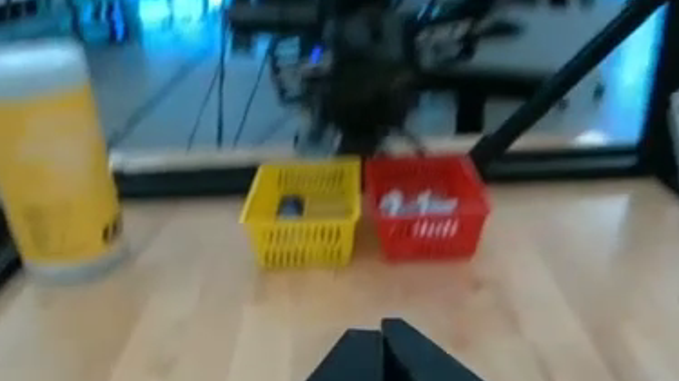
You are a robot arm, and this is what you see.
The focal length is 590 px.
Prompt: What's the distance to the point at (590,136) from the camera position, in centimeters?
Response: 82.0 cm

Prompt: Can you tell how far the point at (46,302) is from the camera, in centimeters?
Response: 54.4 cm

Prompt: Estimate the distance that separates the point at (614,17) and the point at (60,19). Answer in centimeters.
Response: 473.2 cm

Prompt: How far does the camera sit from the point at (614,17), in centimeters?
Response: 67.7 cm

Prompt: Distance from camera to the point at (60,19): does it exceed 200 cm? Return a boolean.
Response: true

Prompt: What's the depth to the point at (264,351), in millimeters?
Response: 463 mm

